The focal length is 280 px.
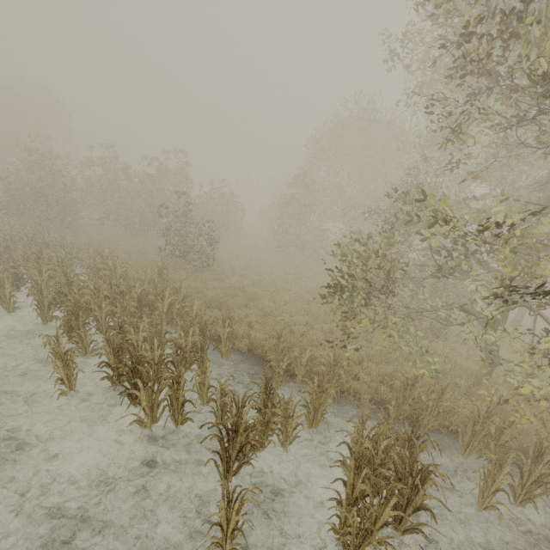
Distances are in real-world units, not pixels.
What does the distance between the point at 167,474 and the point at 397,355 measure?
7.70 m

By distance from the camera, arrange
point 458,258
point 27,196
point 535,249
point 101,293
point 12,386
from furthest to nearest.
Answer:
point 27,196, point 101,293, point 12,386, point 458,258, point 535,249

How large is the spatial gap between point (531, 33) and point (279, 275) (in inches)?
613

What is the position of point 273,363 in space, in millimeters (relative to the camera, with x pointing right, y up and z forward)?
(-35, -2387, 7453)

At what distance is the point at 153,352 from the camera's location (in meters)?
7.11

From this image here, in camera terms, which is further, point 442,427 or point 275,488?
point 442,427

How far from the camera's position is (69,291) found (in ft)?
32.0

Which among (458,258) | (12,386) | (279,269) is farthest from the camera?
(279,269)

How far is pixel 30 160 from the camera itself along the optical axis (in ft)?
72.3

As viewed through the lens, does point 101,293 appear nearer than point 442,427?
No

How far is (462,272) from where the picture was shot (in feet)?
26.7

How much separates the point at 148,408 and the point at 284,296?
8.79 metres

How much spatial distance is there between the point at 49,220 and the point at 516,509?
28.9 meters

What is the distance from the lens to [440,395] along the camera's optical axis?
21.5 feet

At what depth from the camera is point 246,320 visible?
11109mm

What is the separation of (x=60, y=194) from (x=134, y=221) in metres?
5.22

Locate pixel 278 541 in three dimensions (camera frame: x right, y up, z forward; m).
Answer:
(0.07, -4.49, 4.62)

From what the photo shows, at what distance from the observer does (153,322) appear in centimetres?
879

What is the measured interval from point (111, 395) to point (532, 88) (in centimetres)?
1000

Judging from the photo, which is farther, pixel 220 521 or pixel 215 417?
pixel 215 417

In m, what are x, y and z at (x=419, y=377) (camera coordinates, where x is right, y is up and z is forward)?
(4.56, -3.23, 8.66)

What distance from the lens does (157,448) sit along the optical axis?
237 inches
